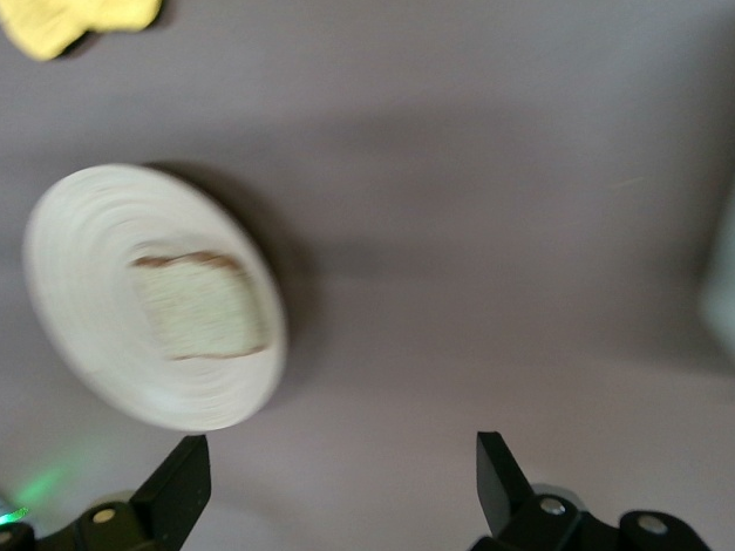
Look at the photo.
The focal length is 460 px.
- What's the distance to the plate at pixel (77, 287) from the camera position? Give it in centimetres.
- 50.5 centimeters
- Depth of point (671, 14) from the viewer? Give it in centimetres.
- 29.2 centimeters
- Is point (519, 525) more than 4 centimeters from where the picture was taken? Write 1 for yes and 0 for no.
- 1
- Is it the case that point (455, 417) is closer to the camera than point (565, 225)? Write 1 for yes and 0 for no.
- 0
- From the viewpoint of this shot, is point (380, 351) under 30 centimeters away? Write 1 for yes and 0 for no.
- 0
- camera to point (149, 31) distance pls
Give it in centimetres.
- 40.0 centimeters
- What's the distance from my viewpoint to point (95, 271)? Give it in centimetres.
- 49.7 centimeters
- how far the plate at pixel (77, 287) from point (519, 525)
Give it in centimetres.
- 54.2 centimeters
